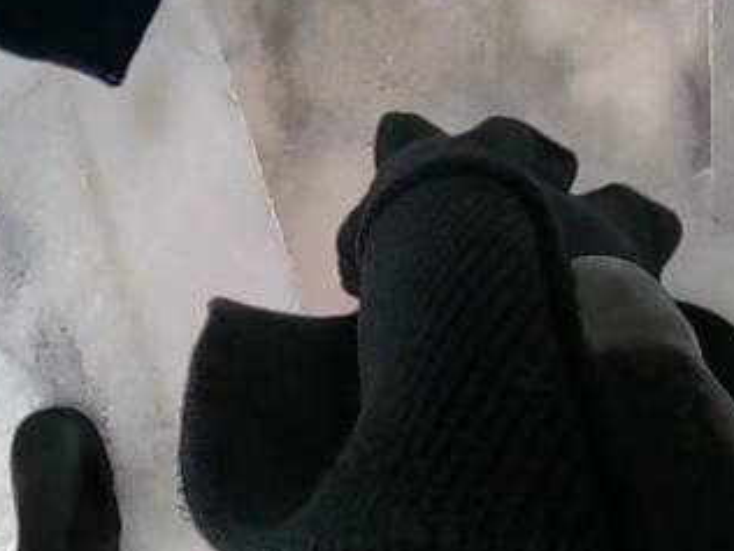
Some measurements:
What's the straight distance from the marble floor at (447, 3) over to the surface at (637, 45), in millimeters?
130 mm
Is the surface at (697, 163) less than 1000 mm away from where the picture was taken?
yes
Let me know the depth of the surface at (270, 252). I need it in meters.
0.648 m
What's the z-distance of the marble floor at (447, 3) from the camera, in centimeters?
64.2 cm
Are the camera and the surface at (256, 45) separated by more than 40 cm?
yes
